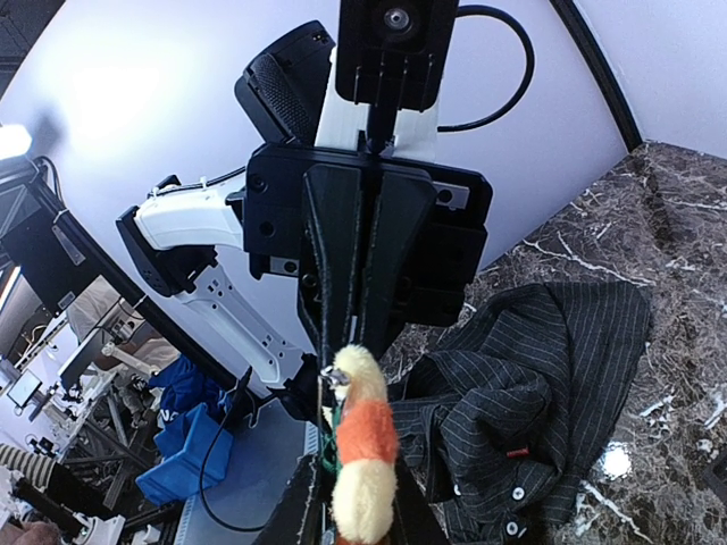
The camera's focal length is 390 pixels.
nearer item, the spot at column 178, row 16 vs the spot at column 539, row 173: spot at column 178, row 16
lens-to-spot at column 341, row 108 distance (millimetres): 147
the spot at column 295, row 407 z distance from camera (millimetres): 531
viewer distance to the spot at column 632, row 388 (millimetres): 325
estimated depth of the spot at column 504, row 251 (millimetres): 700
line length the spot at column 632, row 388 to the spot at column 504, row 251 (millimetres): 409
depth at the spot at column 492, row 253 (millimetres): 693
the spot at column 341, row 108–the spot at column 295, row 407 distance (millimetres): 469
